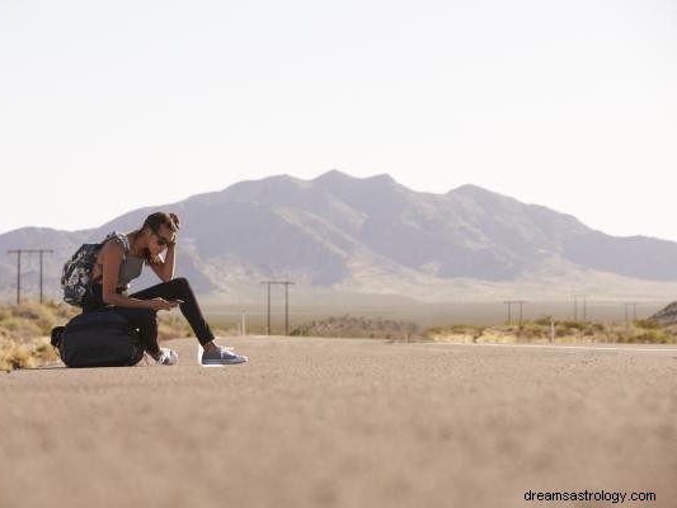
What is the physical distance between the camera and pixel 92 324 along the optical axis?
7.66 metres

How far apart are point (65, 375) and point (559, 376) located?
10.7 feet

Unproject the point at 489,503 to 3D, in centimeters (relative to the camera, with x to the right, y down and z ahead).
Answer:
(44, 73, 284)

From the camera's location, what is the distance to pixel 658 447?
364 cm

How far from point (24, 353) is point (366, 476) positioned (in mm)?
10656

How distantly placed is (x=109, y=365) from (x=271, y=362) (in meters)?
1.35

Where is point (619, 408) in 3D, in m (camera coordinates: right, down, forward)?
(1.26, 0.69, 4.38)

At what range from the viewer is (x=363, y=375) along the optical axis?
623 centimetres

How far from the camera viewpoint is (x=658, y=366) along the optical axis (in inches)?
284

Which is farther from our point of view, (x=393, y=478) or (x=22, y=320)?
(x=22, y=320)

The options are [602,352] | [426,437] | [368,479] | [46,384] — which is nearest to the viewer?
[368,479]

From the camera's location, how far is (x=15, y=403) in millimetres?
4672

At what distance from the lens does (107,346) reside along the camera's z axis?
25.1 ft

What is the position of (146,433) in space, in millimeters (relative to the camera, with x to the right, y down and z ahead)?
(-740, 693, 3743)

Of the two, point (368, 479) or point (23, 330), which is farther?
point (23, 330)

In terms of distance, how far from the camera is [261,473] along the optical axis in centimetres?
308

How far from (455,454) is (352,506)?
726 mm

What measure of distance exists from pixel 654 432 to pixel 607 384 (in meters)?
1.59

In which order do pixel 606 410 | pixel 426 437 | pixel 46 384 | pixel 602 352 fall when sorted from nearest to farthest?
1. pixel 426 437
2. pixel 606 410
3. pixel 46 384
4. pixel 602 352

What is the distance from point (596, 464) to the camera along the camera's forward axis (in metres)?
3.33

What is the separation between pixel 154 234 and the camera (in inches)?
314

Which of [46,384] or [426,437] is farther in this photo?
[46,384]

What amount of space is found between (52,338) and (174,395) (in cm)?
345
